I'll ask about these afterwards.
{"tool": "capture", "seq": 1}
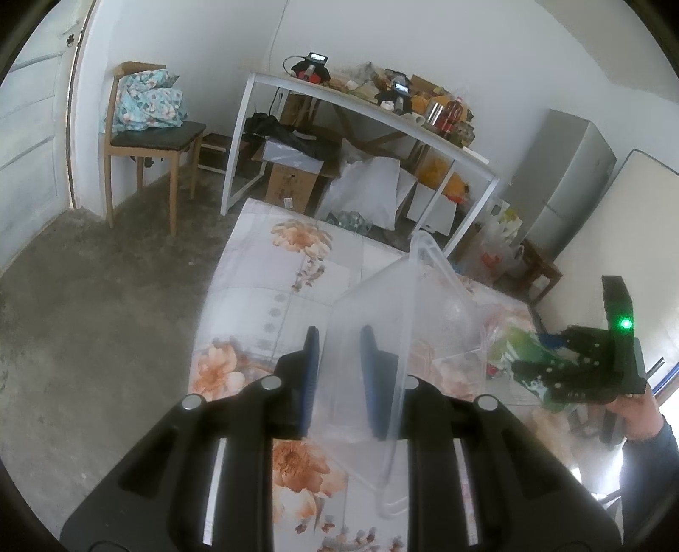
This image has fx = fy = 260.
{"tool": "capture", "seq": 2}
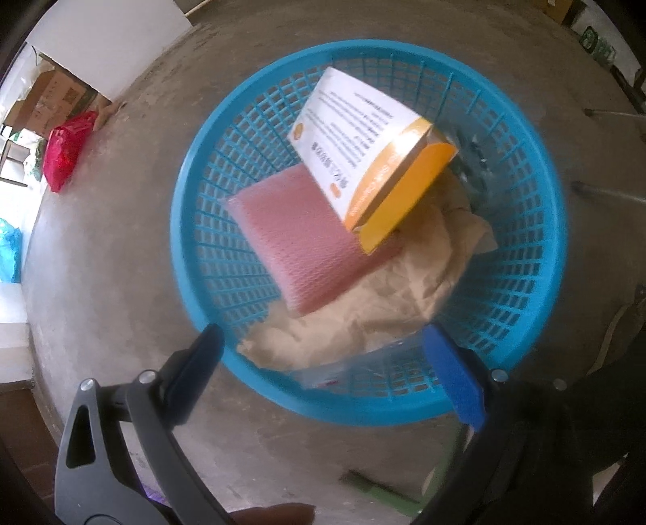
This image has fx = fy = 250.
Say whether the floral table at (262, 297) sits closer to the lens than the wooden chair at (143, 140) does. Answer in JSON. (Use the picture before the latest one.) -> {"answer": true}
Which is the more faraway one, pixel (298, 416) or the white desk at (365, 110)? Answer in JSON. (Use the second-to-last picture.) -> {"answer": "white desk at (365, 110)"}
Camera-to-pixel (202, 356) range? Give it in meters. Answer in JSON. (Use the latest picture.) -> {"answer_m": 0.083}
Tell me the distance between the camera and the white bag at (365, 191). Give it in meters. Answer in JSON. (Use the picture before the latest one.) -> {"answer_m": 1.521}
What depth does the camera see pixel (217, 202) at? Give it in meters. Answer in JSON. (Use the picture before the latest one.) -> {"answer_m": 1.270}
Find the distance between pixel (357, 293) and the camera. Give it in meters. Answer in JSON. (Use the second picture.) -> {"answer_m": 0.131}
